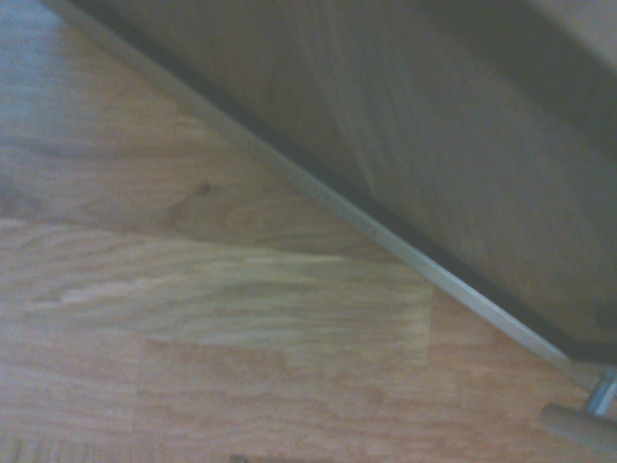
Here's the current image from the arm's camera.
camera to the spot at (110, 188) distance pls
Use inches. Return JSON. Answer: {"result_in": 11.7}
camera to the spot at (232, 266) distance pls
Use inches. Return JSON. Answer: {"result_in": 11.8}
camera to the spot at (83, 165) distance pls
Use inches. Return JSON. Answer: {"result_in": 11.7}
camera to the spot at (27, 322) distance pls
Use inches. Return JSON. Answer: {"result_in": 11.3}
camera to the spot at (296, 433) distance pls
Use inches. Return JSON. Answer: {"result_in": 11.5}
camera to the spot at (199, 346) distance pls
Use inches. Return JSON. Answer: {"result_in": 11.5}
